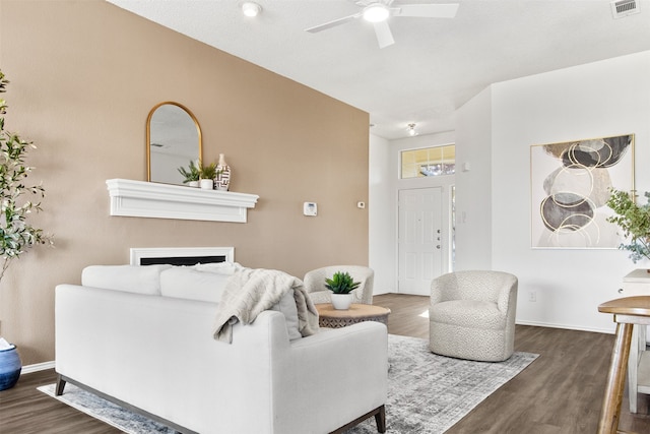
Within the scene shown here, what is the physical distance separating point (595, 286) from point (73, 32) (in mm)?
5546

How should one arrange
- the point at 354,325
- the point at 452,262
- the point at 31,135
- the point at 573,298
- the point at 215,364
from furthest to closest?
1. the point at 452,262
2. the point at 573,298
3. the point at 31,135
4. the point at 354,325
5. the point at 215,364

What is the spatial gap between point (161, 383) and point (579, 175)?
4.76 meters

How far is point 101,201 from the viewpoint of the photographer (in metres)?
3.61

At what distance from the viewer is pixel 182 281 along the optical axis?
222 centimetres

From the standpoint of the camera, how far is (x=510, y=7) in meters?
3.71

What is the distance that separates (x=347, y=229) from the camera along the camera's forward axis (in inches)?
252

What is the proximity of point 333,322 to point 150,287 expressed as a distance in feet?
4.25

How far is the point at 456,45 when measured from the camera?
174 inches

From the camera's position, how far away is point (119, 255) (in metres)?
3.70

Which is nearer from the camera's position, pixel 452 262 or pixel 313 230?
pixel 313 230

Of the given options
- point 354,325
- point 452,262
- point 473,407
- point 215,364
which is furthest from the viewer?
point 452,262

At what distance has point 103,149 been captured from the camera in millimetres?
3648

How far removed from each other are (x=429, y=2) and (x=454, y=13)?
2.28 ft

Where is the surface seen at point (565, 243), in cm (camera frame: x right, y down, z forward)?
(270, 30, 500)

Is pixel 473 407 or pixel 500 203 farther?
pixel 500 203

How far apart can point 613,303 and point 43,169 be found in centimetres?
363

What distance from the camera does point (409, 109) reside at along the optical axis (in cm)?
654

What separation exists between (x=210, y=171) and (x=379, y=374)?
111 inches

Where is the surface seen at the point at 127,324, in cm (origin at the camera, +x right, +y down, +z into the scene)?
(-102, 56, 230)

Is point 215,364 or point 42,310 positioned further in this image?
point 42,310

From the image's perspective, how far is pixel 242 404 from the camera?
5.75 ft

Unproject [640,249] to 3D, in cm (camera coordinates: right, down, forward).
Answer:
(247, 25, 347)
